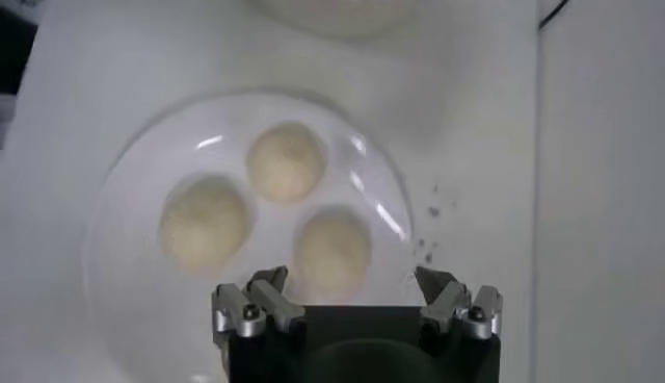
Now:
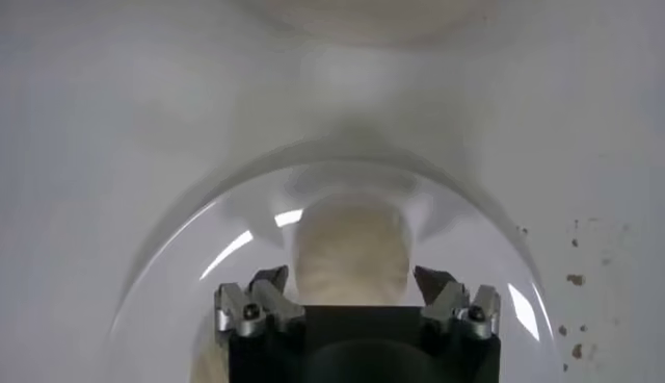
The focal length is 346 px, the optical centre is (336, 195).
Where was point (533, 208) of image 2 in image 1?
[412, 161]
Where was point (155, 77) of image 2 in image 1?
[171, 22]
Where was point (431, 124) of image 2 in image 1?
[354, 94]
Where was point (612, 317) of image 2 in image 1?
[453, 241]
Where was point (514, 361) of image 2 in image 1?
[384, 251]
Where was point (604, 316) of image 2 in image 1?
[448, 240]
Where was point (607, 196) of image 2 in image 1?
[460, 164]
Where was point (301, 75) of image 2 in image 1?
[273, 44]
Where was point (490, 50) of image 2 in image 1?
[399, 58]
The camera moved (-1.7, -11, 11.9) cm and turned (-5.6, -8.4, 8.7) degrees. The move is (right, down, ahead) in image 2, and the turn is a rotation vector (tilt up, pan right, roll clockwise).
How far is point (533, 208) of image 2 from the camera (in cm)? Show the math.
Match in image 1: (412, 161)
Lens distortion: small
Corrected for the turn = (412, 161) rotated by (5.6, 8.4, -8.7) degrees = (460, 108)
Shift in y = 108 − 208 = -100 px
Pixels from centre = 108 − 195 = -87 px
Depth = (focal length × move down − pixels from centre × move ahead) ÷ shift = (346 × (-11) − (-87) × 11.9) ÷ (-100) = (-3806 − (-1035.3)) ÷ (-100) = -2770.7 ÷ (-100) = 27.7 cm
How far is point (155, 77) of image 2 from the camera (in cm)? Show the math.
Match in image 1: (171, 22)
Lens distortion: small
Corrected for the turn = (171, 22) rotated by (5.6, 8.4, -8.7) degrees = (197, 14)
Shift in y = 14 − 77 = -63 px
Pixels from centre = 14 − 195 = -181 px
Depth = (focal length × move down − pixels from centre × move ahead) ÷ shift = (346 × (-11) − (-181) × 11.9) ÷ (-63) = (-3806 − (-2153.9)) ÷ (-63) = -1652.1 ÷ (-63) = 26.2 cm
